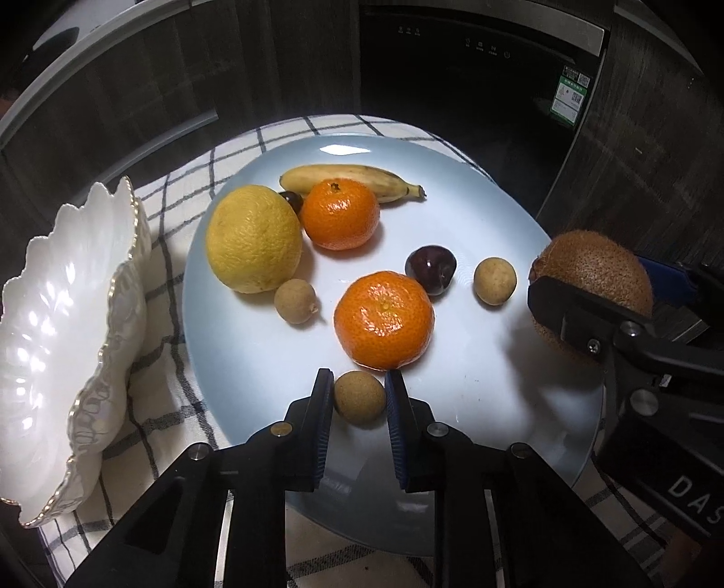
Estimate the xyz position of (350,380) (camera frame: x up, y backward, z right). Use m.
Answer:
(-0.030, -0.113, -0.004)

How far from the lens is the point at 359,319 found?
0.116 metres

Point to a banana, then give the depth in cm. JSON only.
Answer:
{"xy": [369, 178], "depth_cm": 17.7}

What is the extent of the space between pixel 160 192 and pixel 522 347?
367 mm

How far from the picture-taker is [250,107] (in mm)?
554

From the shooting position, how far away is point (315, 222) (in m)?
0.153

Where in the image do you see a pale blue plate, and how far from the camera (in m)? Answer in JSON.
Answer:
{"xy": [474, 217], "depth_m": 0.184}

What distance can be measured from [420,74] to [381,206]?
19.57 inches

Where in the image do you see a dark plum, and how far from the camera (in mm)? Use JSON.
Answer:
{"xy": [431, 269], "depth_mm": 141}

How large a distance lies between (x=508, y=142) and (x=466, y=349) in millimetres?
438

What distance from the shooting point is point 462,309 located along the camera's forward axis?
15.4 centimetres

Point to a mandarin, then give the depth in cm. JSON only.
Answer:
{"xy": [384, 319], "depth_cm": 11.5}

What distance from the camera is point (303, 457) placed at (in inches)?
2.70

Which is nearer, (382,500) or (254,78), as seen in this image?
(382,500)

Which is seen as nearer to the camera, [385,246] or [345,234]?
[345,234]

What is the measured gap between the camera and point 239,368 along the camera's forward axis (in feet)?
0.434

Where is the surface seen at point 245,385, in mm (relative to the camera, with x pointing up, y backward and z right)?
(-39, -128, -57)

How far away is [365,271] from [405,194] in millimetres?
69

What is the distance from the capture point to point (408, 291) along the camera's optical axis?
0.394 ft

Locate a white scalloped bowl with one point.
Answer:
[67, 317]

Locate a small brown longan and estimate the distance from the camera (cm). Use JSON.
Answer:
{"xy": [359, 399], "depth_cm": 10.9}

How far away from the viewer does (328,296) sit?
161mm
